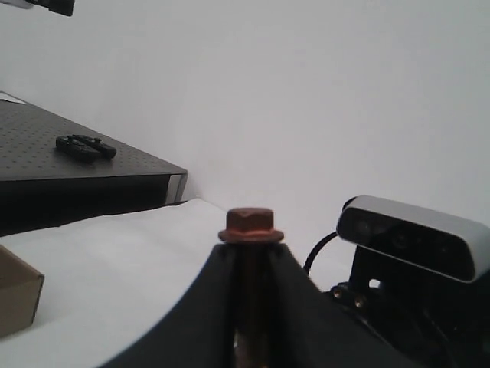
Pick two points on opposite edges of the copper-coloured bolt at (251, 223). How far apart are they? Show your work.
Actual size ≈ 1.0 cm
Edges: (251, 208), (251, 242)
Apparent size = 242 − 208 = 34 px
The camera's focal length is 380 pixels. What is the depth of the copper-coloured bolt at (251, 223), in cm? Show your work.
Distance from the camera = focal length × actual size ÷ apparent size = 380 × 1.0 ÷ 34 = 11.2 cm
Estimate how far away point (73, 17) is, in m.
1.048
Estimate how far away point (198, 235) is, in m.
0.670
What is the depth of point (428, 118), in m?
0.673
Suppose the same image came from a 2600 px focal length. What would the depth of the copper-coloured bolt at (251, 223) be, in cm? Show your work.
Distance from the camera = focal length × actual size ÷ apparent size = 2600 × 1.0 ÷ 34 = 76.5 cm
